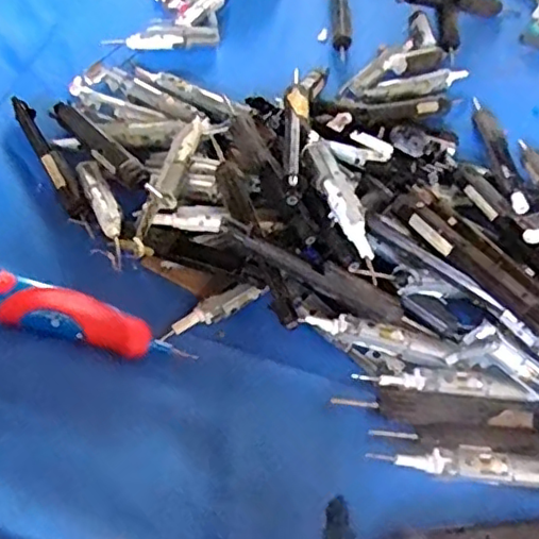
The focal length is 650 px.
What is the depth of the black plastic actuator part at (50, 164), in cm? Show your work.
Endpoints: (20, 99), (93, 236)
Physical span ≈ 12.9 cm
Span in the image = √((93 − 20)² + (236 − 99)²) = 155 px
Depth = focal length × physical span ÷ span in the image = 650 × 12.9 ÷ 155 = 54.1 cm
